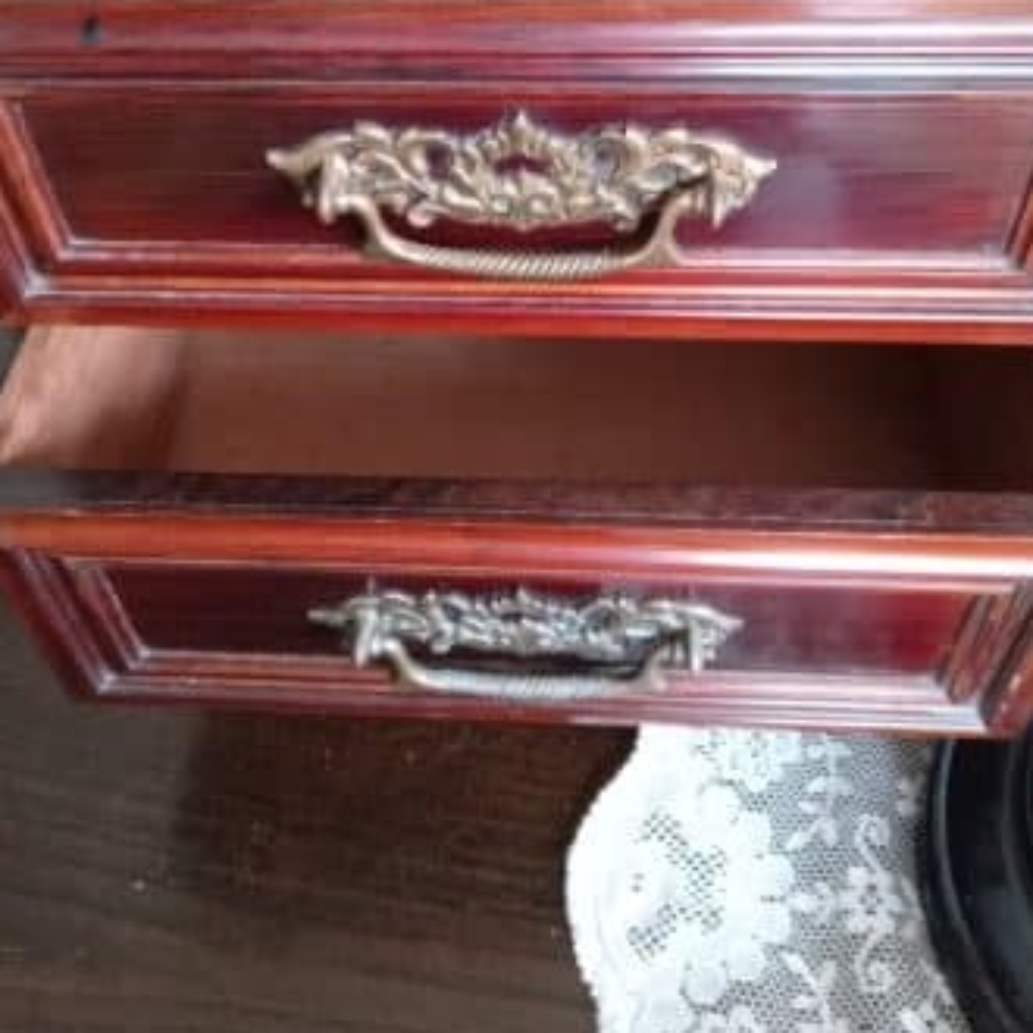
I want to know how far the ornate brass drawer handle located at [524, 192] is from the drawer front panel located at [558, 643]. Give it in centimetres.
About 12.9cm.
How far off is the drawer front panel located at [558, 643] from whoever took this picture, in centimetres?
About 46.9cm.
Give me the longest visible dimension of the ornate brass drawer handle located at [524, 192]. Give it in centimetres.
About 11.0cm.
